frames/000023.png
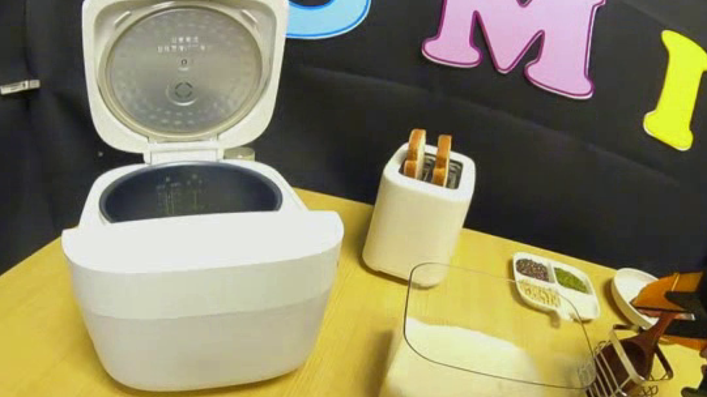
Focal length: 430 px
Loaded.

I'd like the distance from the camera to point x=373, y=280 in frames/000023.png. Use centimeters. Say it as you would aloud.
fifty-eight centimetres
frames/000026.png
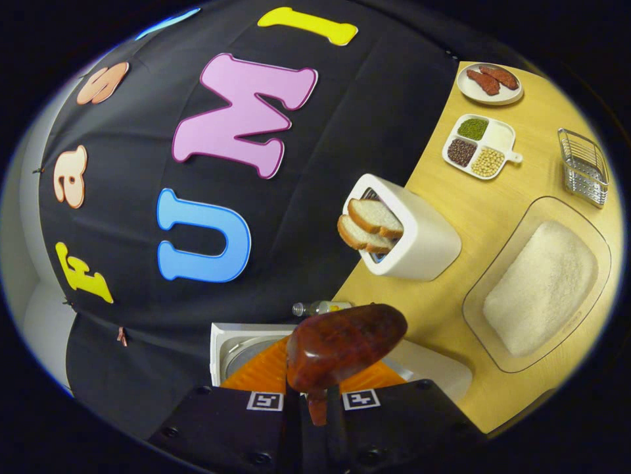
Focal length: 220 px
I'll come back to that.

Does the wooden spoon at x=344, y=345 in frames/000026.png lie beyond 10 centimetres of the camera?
no
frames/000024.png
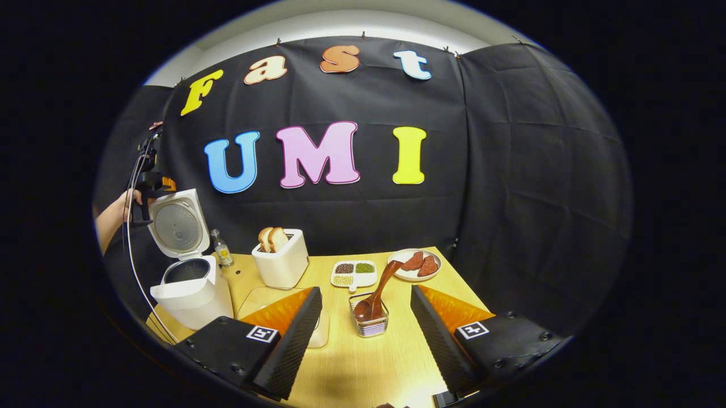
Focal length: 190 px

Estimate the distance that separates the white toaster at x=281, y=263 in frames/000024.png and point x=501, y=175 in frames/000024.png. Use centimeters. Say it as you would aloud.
ninety-nine centimetres
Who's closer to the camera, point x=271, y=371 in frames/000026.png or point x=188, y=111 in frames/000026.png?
point x=271, y=371 in frames/000026.png
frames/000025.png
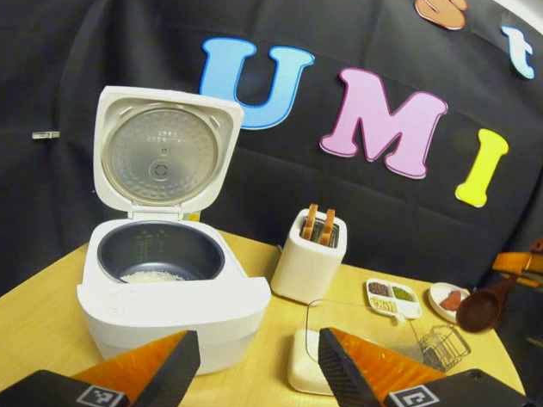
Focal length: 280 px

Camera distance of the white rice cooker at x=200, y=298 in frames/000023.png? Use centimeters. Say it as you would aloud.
twenty-seven centimetres
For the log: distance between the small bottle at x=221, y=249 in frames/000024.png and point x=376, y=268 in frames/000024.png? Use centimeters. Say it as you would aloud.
sixty-four centimetres
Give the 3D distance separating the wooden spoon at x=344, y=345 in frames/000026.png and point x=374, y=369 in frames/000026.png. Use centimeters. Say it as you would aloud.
four centimetres
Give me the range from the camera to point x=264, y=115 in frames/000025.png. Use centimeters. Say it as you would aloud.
seventy-two centimetres
